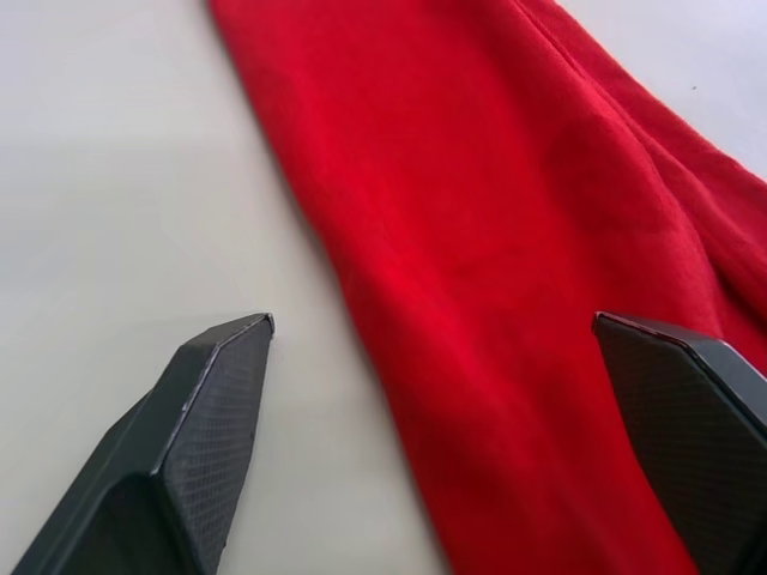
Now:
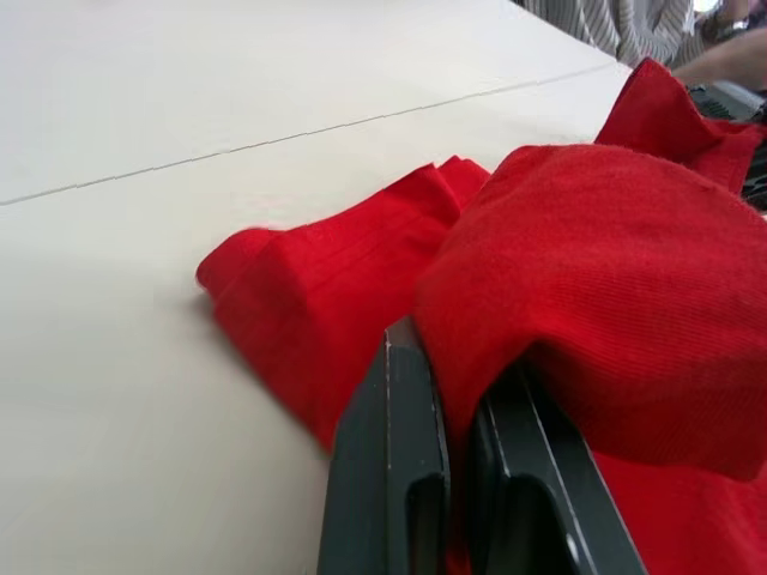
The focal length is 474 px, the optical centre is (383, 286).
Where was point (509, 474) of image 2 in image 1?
on the gripper
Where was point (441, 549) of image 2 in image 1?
on the gripper
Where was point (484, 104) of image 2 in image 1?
out of view
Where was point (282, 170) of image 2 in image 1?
out of view
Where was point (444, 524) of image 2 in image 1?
on the gripper
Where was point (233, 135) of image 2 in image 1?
out of view
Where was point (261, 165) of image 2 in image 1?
out of view
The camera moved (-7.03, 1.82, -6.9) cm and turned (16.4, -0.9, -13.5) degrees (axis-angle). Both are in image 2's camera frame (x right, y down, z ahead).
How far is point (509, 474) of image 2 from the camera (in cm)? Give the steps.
Same point in image 1: it moves with the camera, so can't triangulate
Depth by eye ≈ 5.6 cm
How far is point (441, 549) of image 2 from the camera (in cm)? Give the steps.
Same point in image 1: it moves with the camera, so can't triangulate
Depth by eye ≈ 6.0 cm
